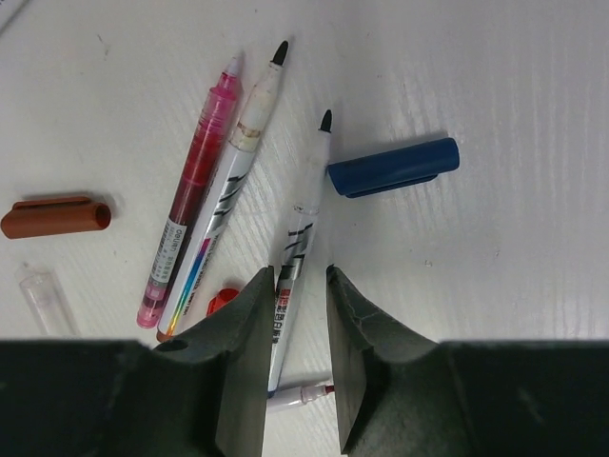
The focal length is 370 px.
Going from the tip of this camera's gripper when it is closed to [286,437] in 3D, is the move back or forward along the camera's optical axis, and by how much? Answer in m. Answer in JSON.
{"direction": "forward", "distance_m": 0.052}

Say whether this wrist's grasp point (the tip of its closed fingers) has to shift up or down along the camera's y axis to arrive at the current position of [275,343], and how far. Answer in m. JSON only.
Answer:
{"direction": "down", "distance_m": 0.033}

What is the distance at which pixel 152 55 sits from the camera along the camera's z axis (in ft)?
0.401

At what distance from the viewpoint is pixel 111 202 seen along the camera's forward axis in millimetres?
148

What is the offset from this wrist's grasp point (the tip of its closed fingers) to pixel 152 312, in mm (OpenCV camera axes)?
(-65, 19, 12)

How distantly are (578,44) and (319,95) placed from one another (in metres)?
0.078

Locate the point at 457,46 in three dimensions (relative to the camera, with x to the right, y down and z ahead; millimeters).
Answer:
(47, -56, 113)

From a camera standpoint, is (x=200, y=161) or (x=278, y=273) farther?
(x=278, y=273)

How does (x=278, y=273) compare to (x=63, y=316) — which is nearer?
(x=278, y=273)

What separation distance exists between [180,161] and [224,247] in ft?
0.124

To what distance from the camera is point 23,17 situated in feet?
0.397

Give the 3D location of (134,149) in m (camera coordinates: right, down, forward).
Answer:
(-0.063, -0.030, 0.137)

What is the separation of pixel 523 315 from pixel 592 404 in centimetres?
14.0

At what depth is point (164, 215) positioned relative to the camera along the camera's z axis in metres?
0.148

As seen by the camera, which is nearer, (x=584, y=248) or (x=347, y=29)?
(x=347, y=29)

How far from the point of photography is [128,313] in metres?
0.173

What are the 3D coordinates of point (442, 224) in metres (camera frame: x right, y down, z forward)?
(0.051, -0.002, 0.138)

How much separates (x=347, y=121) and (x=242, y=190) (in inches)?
1.83

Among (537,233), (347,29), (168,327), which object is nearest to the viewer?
(347,29)

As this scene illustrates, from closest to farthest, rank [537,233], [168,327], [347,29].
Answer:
[347,29]
[537,233]
[168,327]

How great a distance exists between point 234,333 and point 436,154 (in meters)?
0.083

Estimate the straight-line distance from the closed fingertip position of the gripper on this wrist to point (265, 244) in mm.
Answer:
18

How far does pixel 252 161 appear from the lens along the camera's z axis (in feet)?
0.442

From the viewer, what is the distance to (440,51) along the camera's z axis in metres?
0.114

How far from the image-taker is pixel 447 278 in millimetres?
148

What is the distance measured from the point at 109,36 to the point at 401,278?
0.136m

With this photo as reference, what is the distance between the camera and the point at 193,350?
2.76 inches
